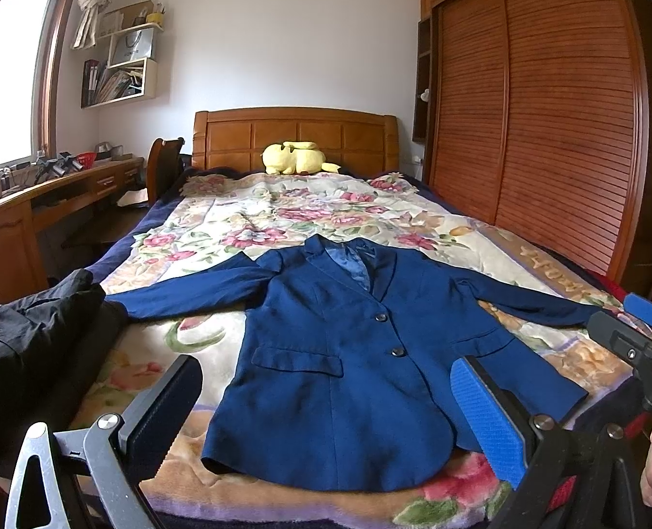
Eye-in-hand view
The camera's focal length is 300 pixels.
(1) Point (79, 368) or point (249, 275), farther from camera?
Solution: point (249, 275)
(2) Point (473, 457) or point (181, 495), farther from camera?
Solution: point (473, 457)
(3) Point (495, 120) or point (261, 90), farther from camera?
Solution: point (261, 90)
